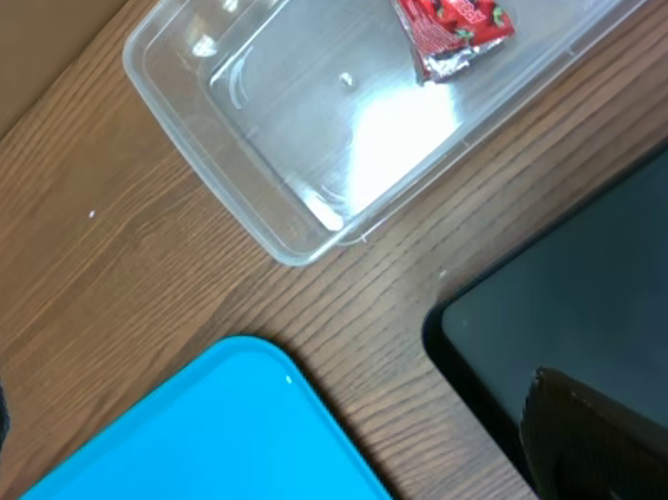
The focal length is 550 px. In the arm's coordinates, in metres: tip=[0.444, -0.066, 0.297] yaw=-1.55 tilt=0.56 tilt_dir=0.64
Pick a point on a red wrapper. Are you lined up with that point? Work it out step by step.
Red wrapper: pixel (457, 24)
Where the gripper would land: (411, 254)
Gap right in the picture ≈ 0.031 m
Gap up in the picture ≈ 0.152 m
Picture right, in the arm's axes = (cos(yaw), sin(yaw)) = (cos(-1.55), sin(-1.55)) = (0.021, -1.000)
Picture up, in the arm's axes = (-sin(yaw), cos(yaw)) = (1.000, 0.021)
Move = gap right × picture right + gap up × picture up = 0.031 × (0.021, -1.000) + 0.152 × (1.000, 0.021) = (0.153, -0.028) m
Target = tip + move = (0.444, -0.066) + (0.153, -0.028) = (0.597, -0.094) m
Length of the move = √(0.153² + (-0.028)²) = 0.156 m
Lined up (within 0.02 m)? 0.156 ≥ 0.02, so no
